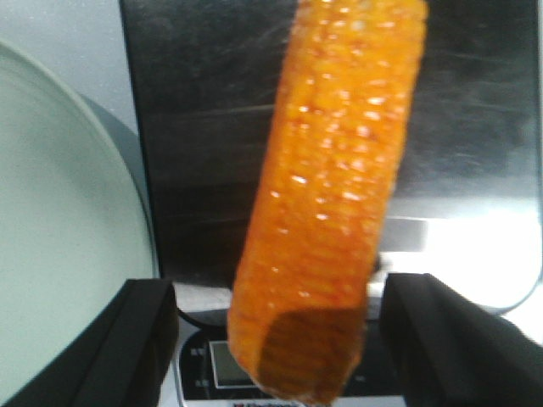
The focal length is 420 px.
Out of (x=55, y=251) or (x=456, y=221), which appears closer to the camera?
(x=456, y=221)

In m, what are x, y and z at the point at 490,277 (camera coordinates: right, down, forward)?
(0.078, 0.029, 0.147)

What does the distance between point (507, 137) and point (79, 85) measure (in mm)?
170

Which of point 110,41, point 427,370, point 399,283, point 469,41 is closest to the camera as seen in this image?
point 427,370

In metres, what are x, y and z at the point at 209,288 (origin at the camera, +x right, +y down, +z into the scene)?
(-0.022, 0.035, 0.155)

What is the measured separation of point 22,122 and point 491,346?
191 mm

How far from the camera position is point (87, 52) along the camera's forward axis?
18.2 centimetres

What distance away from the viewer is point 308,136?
108 millimetres

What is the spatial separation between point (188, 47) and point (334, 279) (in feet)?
0.300

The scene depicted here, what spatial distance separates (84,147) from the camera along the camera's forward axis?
0.180 meters

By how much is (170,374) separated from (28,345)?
0.222 feet

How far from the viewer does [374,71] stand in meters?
0.104

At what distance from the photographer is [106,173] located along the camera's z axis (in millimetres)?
178

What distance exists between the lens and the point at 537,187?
0.464 ft

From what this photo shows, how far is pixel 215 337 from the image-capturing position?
17.3 centimetres

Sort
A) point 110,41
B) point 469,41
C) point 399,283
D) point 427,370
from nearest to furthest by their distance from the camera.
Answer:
point 427,370, point 399,283, point 469,41, point 110,41

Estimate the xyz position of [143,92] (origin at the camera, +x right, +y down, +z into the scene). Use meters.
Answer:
(-0.044, -0.035, 0.146)

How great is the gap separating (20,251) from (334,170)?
0.522 feet

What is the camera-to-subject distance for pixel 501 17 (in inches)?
5.31

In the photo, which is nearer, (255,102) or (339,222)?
(339,222)

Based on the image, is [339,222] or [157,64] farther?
[157,64]

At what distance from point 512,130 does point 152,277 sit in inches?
5.56

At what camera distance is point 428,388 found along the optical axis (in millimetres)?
82
